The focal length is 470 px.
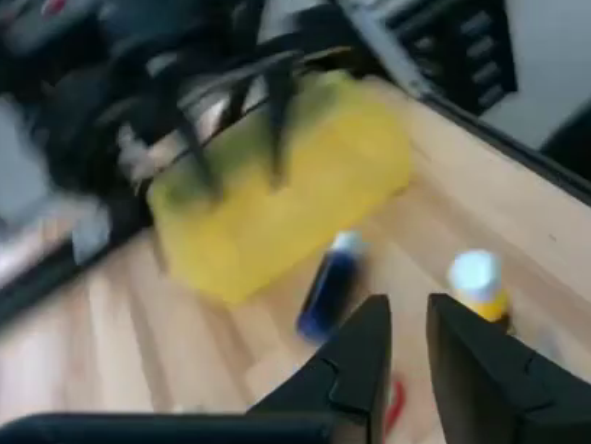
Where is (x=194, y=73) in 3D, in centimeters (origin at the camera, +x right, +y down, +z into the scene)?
(-6.2, -9.3, 30.8)

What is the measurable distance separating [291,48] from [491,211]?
228 millimetres

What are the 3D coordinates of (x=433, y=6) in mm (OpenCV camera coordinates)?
(192, -299, 633)

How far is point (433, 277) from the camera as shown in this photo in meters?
0.39

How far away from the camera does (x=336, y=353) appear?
0.07 metres

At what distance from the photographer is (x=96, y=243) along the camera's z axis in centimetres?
62.5

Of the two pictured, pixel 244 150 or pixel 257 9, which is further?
pixel 244 150

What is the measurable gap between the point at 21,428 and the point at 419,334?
0.35 meters

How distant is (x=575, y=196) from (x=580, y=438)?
1.303ft

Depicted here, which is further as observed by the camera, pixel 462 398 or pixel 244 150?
pixel 244 150

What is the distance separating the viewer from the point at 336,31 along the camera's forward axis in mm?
288

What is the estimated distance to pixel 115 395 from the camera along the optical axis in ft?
1.56

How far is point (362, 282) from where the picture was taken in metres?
0.42

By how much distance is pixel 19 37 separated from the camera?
1.603 feet

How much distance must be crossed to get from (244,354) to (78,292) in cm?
28.0

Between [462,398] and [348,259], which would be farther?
[348,259]

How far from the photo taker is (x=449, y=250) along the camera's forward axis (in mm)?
397

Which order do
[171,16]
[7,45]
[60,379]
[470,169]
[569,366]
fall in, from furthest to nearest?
[60,379]
[7,45]
[470,169]
[569,366]
[171,16]

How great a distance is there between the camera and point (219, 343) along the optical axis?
456 mm

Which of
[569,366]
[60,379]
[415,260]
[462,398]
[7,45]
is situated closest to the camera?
[462,398]

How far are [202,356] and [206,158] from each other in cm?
21.4

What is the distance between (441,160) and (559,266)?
172mm

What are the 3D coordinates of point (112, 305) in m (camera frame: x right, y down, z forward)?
(-0.204, 0.095, 0.565)
